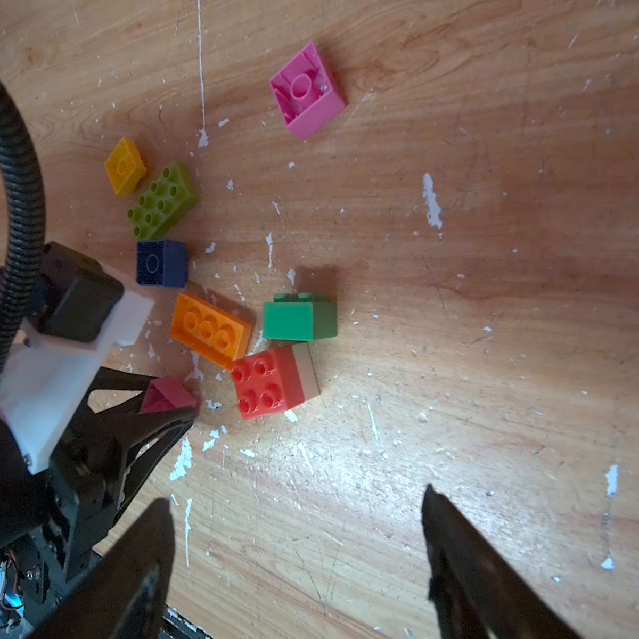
Input: If the end effector travels 80 mm straight along where it's pointed, does it stop short of the green brick at (300, 318)?
Output: yes
